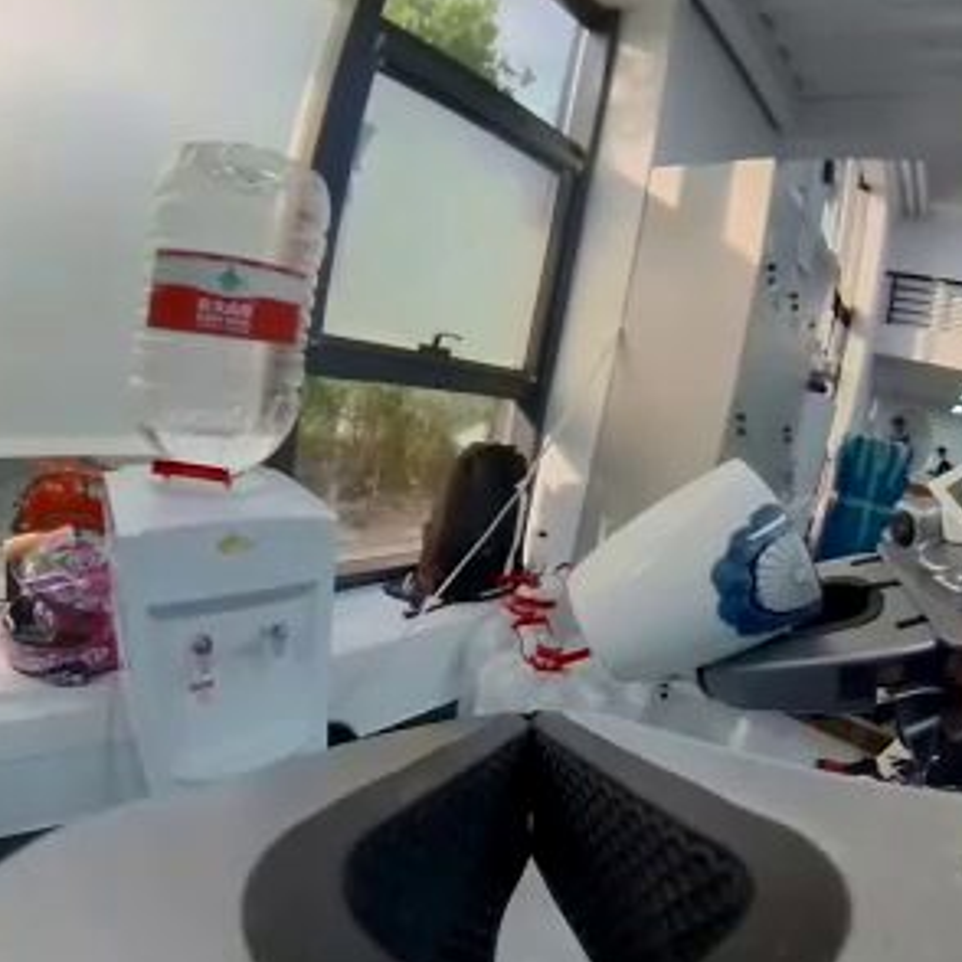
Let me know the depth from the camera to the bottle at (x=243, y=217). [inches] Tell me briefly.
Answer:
Roughly 21.2 inches from the viewpoint.
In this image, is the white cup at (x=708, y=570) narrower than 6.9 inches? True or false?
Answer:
True
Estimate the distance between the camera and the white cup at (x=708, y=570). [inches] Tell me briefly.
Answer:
Approximately 7.3 inches.
